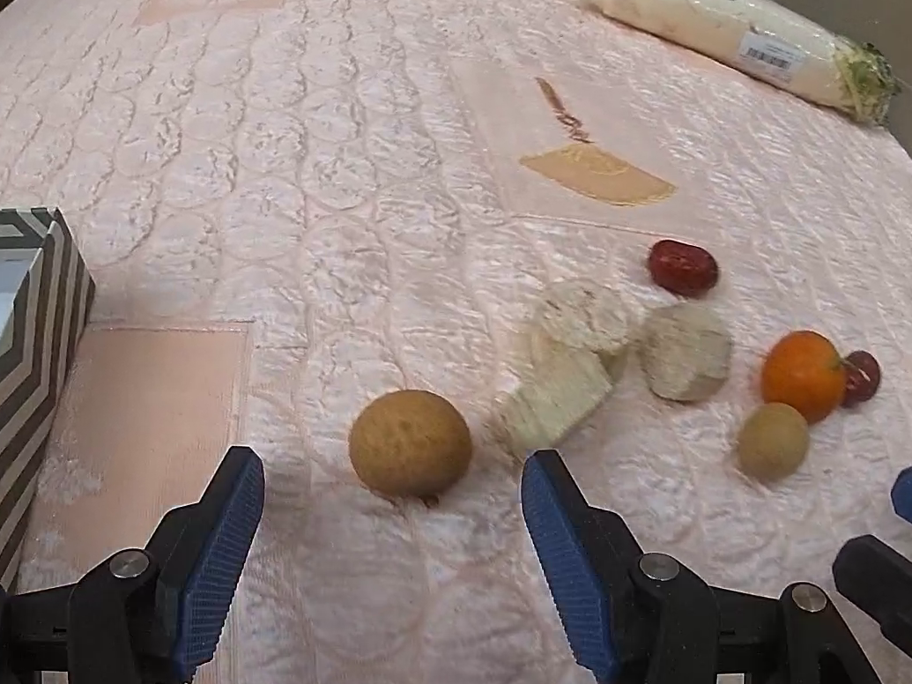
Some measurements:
Which would a lidar pulse from the camera bounce back from sooner: the red date or the wrapped white radish?
The red date.

Reading the picture downward from its upper edge, which comes last, the red date or the wrapped white radish?
The red date.

Which would be the incorrect pick if the instruction was 'take the one on the right in this view', the wrapped white radish or the brown round fruit at (409, 442)?
The brown round fruit.

To stop the wrapped white radish from being pushed sideways into the brown round fruit at (409, 442), which side of the wrapped white radish should a stopper go on, right or left, as the camera sees it?
Left.

Reading the photo row by row from the bottom, which of the red date or the brown round fruit at (409, 442) would you reach first?
The brown round fruit.

Would the brown round fruit at (409, 442) need a longer hook than the wrapped white radish to pull it in to the camera?
No.

